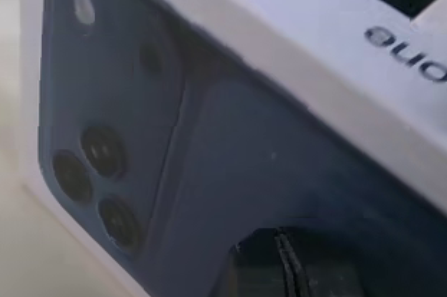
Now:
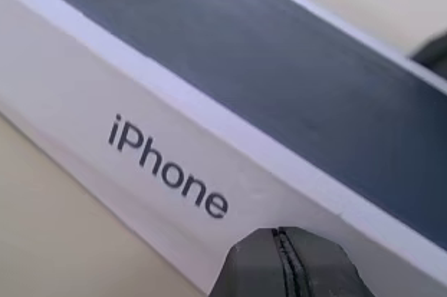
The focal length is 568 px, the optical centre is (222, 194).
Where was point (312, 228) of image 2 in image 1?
moved
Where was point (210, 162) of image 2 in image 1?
hidden
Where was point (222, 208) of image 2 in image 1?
hidden
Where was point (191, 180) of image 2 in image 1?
hidden
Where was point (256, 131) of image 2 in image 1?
hidden
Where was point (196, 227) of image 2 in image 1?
out of view
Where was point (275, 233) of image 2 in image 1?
on the gripper
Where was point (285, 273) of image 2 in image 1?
on the gripper
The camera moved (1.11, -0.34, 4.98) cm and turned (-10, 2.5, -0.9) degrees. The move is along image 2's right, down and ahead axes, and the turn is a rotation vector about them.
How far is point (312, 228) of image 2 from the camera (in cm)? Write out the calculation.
In image 1: it moved, so can't triangulate
Depth by eye ~ 9.7 cm
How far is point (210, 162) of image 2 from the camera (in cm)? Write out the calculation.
In image 1: hidden, so can't triangulate
Depth by eye ~ 10.3 cm
